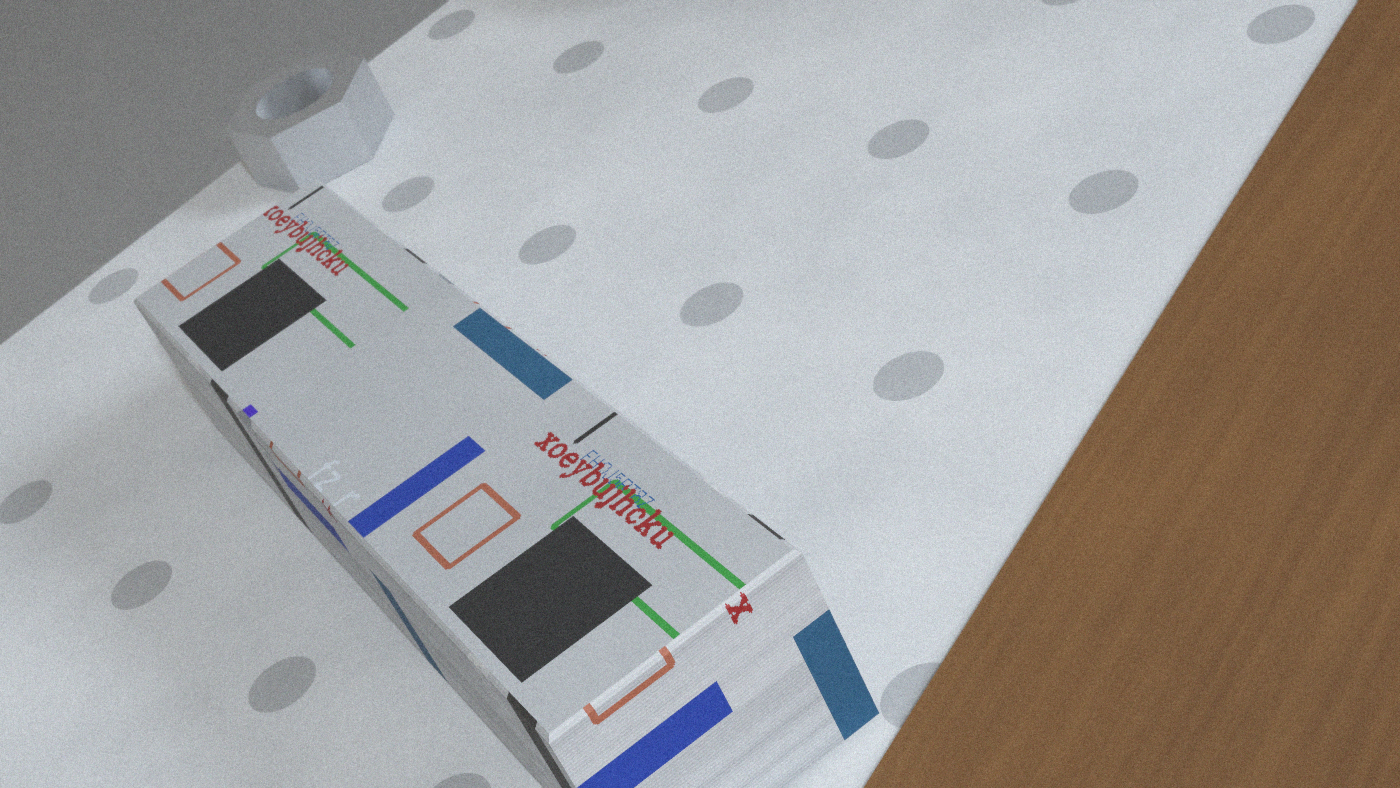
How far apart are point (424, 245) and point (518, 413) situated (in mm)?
137

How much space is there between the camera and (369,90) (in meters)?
0.551

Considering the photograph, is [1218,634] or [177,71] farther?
[177,71]

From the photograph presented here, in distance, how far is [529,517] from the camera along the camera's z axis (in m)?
0.355

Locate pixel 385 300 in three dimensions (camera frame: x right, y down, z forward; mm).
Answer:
(-57, -17, 421)

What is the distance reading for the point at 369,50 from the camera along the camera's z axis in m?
2.673

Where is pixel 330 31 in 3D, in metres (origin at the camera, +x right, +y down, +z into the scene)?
(-0.440, -0.431, 2.755)

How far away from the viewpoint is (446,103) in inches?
21.86

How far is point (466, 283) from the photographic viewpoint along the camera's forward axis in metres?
0.488

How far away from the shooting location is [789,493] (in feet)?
1.293

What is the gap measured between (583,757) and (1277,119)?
0.621ft

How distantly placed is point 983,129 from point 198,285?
15.7 centimetres

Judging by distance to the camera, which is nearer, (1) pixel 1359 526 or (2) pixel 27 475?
(1) pixel 1359 526

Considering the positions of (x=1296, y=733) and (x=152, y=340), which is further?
(x=152, y=340)

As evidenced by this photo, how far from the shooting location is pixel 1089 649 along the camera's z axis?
0.338 m

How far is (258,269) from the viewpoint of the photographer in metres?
0.449

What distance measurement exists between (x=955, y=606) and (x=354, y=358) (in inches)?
4.72
